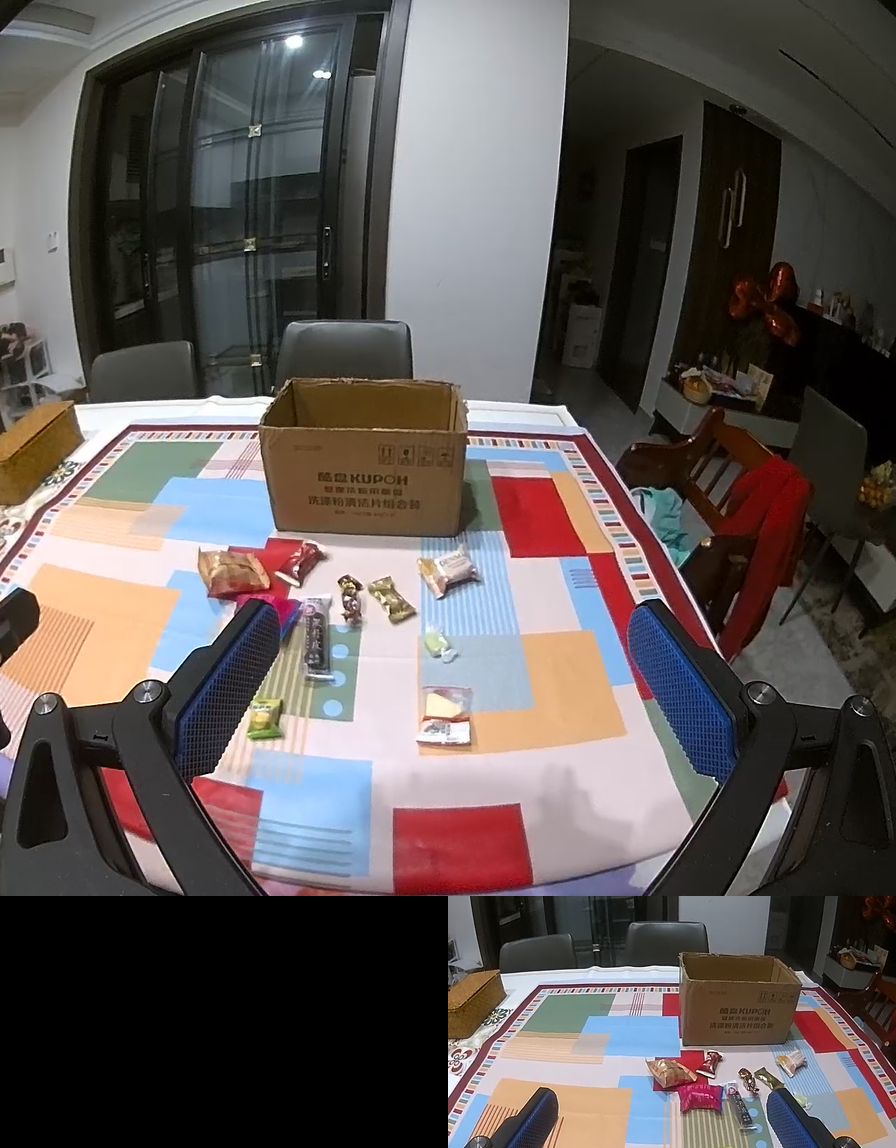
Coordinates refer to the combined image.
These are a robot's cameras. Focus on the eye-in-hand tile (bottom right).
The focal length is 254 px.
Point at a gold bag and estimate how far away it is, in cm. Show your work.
Position in the image: (670, 1072)
Endpoints: (671, 1059), (671, 1090)
Apparent size = 1090 - 1059 = 31 px
Real size ~ 5.2 cm
Distance from the camera = focal length * real size / apparent size = 254 * 5.2 / 31 = 42.6 cm
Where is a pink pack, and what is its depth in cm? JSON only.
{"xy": [701, 1097], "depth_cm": 37.1}
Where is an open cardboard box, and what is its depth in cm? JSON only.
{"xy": [739, 1005], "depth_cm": 45.8}
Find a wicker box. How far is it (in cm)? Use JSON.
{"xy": [468, 1003], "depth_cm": 53.0}
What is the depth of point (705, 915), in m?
1.480
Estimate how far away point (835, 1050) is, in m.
0.482
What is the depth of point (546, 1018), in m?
0.616
